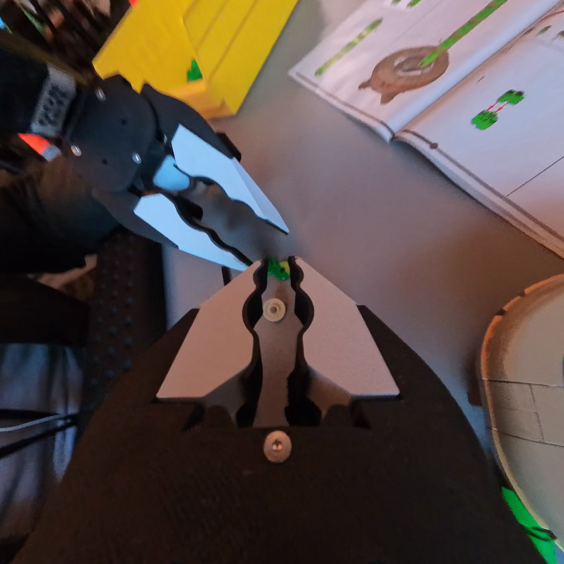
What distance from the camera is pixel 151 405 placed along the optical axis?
0.06 m

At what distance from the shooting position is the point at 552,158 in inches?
5.40

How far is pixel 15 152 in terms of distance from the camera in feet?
6.21

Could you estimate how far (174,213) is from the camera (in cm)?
17.4

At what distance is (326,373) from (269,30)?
44.1 cm

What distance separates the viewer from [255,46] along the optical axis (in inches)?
12.03

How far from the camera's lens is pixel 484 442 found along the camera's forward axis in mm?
113

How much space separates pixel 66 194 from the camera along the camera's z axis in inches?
10.82

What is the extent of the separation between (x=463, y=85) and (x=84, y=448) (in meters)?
0.27

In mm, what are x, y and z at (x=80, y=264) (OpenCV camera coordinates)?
(-322, -28, 378)

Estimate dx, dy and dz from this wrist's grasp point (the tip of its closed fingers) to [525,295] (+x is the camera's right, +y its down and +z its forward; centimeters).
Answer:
(9.4, 1.8, -6.3)

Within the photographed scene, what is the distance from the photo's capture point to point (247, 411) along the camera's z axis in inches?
6.58

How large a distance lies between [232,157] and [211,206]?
11.6 centimetres

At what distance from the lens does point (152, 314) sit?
0.23 metres

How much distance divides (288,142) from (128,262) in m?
0.22

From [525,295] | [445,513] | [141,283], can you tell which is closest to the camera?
[445,513]

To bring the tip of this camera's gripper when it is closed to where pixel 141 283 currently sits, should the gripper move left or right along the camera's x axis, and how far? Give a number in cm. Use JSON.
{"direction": "left", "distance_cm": 14.3}

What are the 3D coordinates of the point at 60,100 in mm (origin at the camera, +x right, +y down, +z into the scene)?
(-131, -107, 140)

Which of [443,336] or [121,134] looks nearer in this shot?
[443,336]

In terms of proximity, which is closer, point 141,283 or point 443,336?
point 443,336

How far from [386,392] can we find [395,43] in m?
0.32

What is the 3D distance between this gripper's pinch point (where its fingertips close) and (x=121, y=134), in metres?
0.14

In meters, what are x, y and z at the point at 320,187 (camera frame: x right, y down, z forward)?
(0.034, -0.084, 0.211)

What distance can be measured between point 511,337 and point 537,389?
17 mm

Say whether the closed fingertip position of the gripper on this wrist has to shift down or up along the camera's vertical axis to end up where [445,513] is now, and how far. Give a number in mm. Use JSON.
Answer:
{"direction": "down", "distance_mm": 54}

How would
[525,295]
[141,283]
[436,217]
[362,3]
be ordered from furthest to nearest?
[362,3], [141,283], [436,217], [525,295]

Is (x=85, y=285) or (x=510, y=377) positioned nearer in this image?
(x=510, y=377)
